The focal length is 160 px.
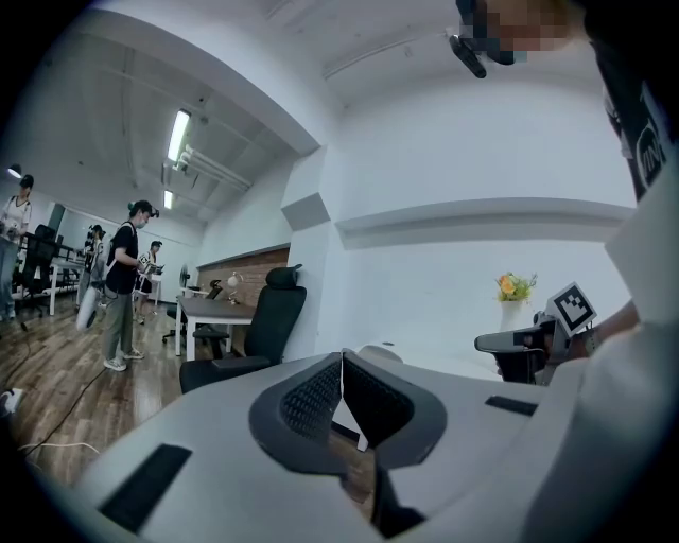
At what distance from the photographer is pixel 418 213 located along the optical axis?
81.9cm

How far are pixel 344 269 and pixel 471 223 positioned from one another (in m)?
0.844

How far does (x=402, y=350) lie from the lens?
0.709 m

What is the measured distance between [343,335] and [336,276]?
16.04 inches

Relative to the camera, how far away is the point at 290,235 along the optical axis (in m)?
1.397

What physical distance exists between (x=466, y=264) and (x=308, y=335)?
38.92 inches

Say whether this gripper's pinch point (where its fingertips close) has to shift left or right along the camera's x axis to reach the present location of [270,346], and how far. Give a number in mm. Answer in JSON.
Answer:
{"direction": "left", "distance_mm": 411}

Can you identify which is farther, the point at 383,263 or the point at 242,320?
the point at 242,320

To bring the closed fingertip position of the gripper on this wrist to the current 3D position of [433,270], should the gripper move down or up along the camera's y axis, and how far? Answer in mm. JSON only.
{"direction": "up", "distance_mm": 59}

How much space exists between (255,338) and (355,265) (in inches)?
33.20

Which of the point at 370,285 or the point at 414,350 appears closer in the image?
the point at 414,350

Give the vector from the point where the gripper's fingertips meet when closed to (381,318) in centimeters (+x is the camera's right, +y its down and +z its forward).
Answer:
(24.3, 22.6, 80.6)

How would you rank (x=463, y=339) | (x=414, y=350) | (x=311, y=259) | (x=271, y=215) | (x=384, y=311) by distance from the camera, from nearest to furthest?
(x=463, y=339) → (x=414, y=350) → (x=384, y=311) → (x=311, y=259) → (x=271, y=215)

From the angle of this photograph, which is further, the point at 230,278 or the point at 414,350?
the point at 230,278

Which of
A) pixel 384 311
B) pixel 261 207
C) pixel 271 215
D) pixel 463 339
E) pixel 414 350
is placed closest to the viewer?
pixel 463 339

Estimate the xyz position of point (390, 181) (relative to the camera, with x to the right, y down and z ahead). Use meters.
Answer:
(0.317, -0.554, 0.883)

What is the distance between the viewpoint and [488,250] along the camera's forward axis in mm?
642

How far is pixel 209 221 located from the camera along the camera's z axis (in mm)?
4419

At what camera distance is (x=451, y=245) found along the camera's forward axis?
76.1 cm

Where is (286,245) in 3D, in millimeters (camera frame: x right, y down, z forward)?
(-490, -248, 1449)

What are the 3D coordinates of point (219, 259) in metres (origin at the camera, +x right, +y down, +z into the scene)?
(-2.304, -0.243, 2.650)

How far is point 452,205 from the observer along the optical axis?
2.238 feet

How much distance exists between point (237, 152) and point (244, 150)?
0.740 feet

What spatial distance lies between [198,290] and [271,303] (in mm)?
3198

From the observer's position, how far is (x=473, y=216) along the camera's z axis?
2.312 ft

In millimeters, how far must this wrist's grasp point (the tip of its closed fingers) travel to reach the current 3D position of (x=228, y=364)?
643

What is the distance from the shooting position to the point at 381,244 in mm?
1006
